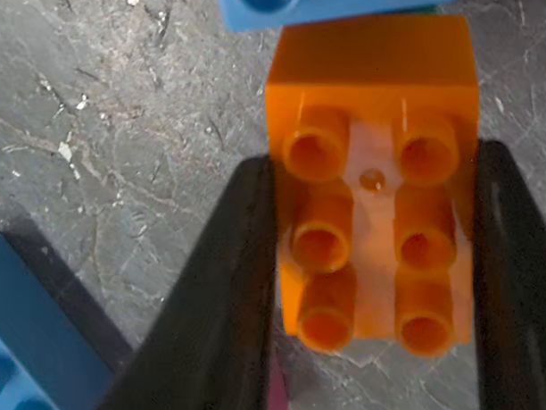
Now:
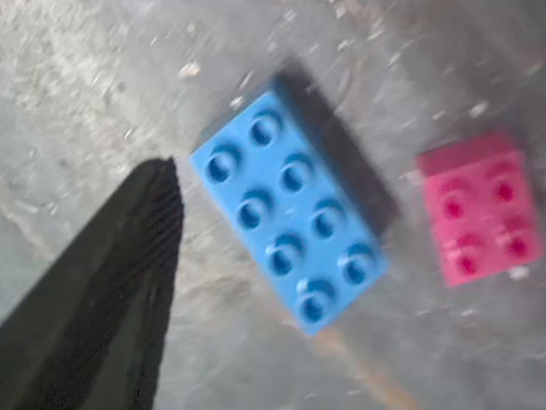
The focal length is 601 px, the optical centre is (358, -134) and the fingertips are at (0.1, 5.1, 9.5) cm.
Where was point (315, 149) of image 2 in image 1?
[15, 349]
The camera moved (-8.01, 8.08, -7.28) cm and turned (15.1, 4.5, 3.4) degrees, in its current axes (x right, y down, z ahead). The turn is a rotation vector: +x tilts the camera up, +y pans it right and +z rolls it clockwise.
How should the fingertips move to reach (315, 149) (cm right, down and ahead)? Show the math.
Match in image 1: (15, 349)
Lens distortion: small
With the camera's turn undone = (15, 349) rotated by (-15.1, -4.5, -3.4) degrees = (-137, 771)
Parallax in y = 771 - 149 = 622 px
Pixels from centre = 771 - (-134) = 905 px
Depth = (focal length · move down - pixels from centre · move ahead) / parallax = (601 · 8.08 - 905 · (-7.28)) / 622 = (4856.08 - (-6588.4)) / 622 = 11444.48 / 622 = 18.4 cm
Right of the camera ≈ -1.3 cm
Down from the camera ≈ 8.1 cm
From the fingertips = (right, down, depth) - fingertips = (-1.3, 8.1, 18.4) - (0.1, 5.1, 9.5) = (-1.4, 3.0, 8.9) cm
Is that point where the fingertips would close? no
